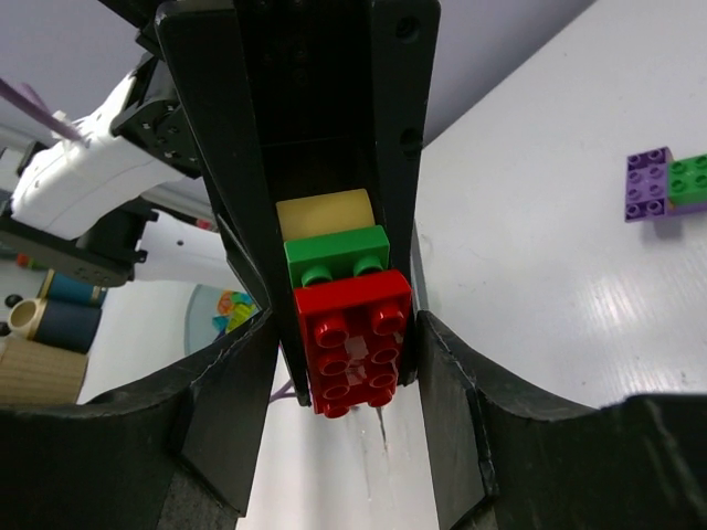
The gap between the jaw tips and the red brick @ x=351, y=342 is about 2.0 cm.
